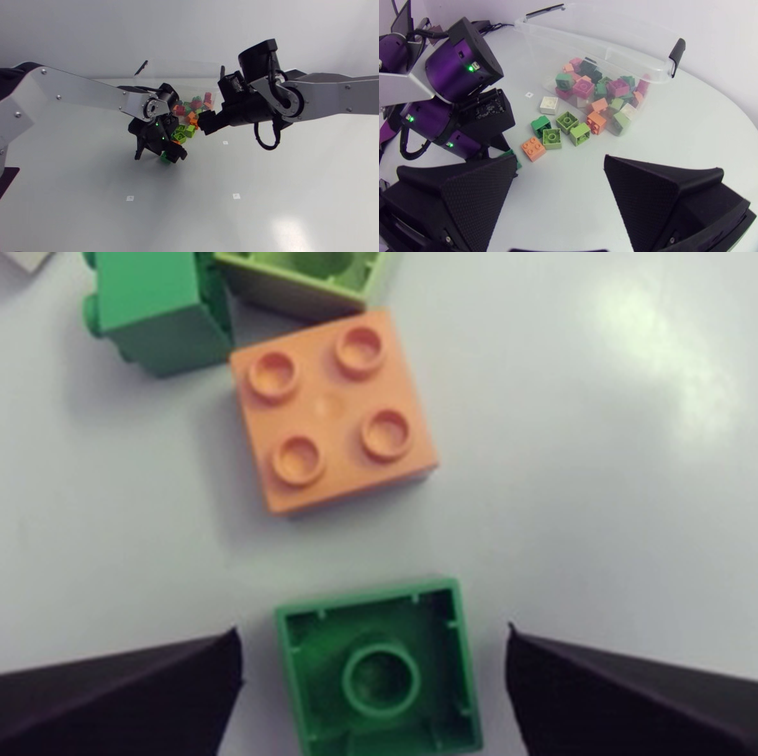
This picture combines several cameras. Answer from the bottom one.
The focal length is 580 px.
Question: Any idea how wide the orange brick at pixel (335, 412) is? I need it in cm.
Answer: About 3.2 centimetres

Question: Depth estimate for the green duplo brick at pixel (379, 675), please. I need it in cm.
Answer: About 10.6 centimetres

